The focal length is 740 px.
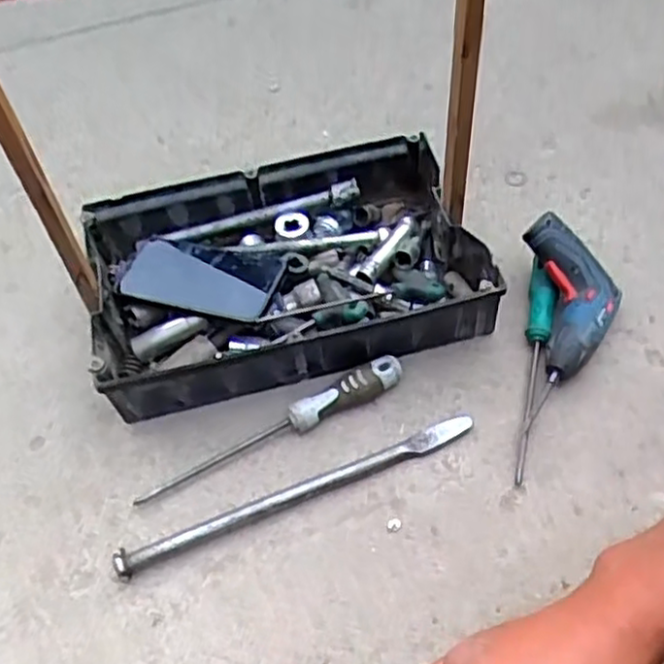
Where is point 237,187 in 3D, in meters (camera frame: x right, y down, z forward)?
(-0.091, -0.140, 0.724)

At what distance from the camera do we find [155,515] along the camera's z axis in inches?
24.71

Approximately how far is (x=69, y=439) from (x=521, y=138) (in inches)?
21.89

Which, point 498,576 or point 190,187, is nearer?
point 498,576

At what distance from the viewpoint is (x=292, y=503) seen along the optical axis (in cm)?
61.6

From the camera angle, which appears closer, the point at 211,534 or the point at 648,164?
the point at 211,534

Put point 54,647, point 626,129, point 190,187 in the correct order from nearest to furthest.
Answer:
point 54,647, point 190,187, point 626,129

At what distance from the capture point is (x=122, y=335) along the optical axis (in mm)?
693

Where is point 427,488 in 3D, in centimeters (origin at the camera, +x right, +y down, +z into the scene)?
(8.2, 13.3, 62.3)

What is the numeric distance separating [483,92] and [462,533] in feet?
1.603

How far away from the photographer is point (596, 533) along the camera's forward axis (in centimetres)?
59.3

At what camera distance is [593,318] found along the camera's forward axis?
2.146 feet

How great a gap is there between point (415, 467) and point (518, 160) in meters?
0.362

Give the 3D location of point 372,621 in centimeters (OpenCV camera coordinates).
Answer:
(3.1, 22.3, 56.6)

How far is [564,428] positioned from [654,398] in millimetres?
90

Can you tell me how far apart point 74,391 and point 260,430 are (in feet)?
0.590

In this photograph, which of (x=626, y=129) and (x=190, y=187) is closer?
(x=190, y=187)

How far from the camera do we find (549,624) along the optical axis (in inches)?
14.47

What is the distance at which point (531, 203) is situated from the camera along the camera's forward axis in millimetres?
776

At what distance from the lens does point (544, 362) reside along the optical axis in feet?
2.160

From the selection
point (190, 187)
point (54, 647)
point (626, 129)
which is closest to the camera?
point (54, 647)

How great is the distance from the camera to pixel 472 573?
58.2 cm

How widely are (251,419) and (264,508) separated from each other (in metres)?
0.088
